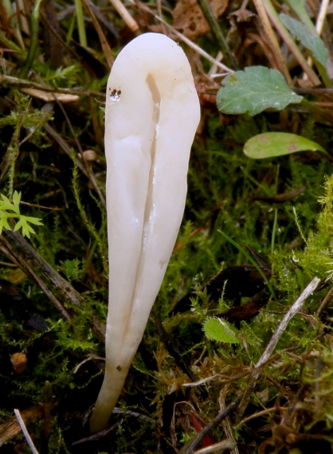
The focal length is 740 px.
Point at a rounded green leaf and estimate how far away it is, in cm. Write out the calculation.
Position in the image: (278, 145)
Edges: (244, 146), (319, 145)
Size in the image = sqrt((319 - 244)^2 + (146 - 145)^2) = 75 px
Real size: about 1.5 cm
Depth = focal length * real size / size in the image = 740 * 1.5 / 75 = 14.8 cm
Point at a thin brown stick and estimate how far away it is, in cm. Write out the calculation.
Position in the image: (273, 344)
Edges: (237, 419), (315, 277)
Size in the image = sqrt((315 - 237)^2 + (419 - 277)^2) = 162 px
Real size: about 2.4 cm
Depth = focal length * real size / size in the image = 740 * 2.4 / 162 = 11.0 cm
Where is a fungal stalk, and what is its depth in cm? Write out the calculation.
Position in the image: (142, 189)
Edges: (100, 428), (158, 33)
Size in the image = sqrt((158 - 100)^2 + (428 - 33)^2) = 399 px
Real size: about 5.8 cm
Depth = focal length * real size / size in the image = 740 * 5.8 / 399 = 10.8 cm
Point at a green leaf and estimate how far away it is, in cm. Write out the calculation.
Position in the image: (255, 91)
Edges: (217, 95), (301, 96)
Size in the image = sqrt((301 - 217)^2 + (96 - 95)^2) = 84 px
Real size: about 1.6 cm
Depth = focal length * real size / size in the image = 740 * 1.6 / 84 = 14.1 cm
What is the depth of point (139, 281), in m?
0.111
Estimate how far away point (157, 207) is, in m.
0.109
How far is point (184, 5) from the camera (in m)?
0.163
